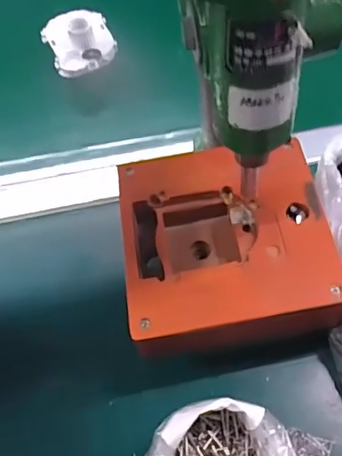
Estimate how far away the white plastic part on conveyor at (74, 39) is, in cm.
51.8
